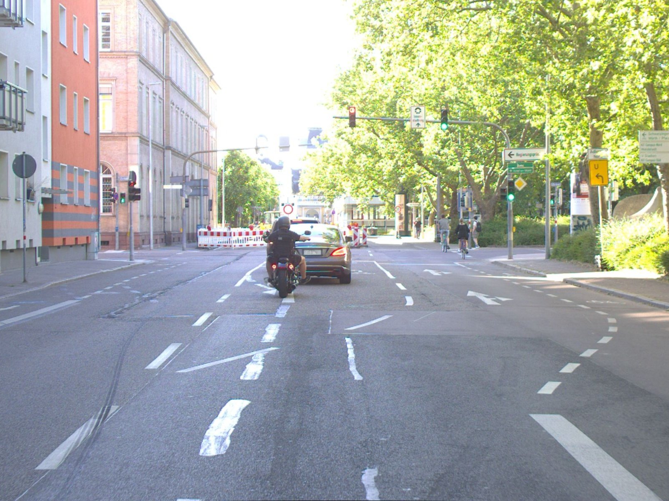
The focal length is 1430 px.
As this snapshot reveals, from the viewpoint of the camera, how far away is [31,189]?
42.7 m

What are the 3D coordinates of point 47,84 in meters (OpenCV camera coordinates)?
(-8.98, -5.19, 44.83)

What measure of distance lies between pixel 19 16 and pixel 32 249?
366 inches

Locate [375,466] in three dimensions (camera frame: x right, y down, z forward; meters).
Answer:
(0.26, 1.34, 8.96)

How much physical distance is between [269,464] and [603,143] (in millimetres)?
39258

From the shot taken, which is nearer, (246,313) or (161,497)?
(161,497)

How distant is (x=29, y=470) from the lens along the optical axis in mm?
8773

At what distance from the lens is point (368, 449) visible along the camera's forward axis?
9842 millimetres

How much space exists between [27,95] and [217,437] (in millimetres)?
28069

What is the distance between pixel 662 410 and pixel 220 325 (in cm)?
995

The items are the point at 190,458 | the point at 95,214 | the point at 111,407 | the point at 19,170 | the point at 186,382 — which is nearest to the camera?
the point at 190,458

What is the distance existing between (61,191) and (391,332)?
29.1 meters

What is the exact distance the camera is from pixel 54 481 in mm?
8442

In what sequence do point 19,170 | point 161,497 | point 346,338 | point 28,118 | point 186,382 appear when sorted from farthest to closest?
point 19,170 → point 28,118 → point 346,338 → point 186,382 → point 161,497

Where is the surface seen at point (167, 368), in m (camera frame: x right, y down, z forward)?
(-1.73, 1.21, 14.85)

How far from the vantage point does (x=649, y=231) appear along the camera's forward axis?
130 feet

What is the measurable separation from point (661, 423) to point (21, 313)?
16.0 m

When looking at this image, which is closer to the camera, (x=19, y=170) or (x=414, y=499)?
(x=414, y=499)

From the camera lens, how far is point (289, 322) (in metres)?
21.3

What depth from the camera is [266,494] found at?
26.5 feet

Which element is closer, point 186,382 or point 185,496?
point 185,496

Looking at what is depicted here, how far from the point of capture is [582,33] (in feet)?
142

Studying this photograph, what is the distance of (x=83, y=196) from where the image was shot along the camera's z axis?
51.0 metres
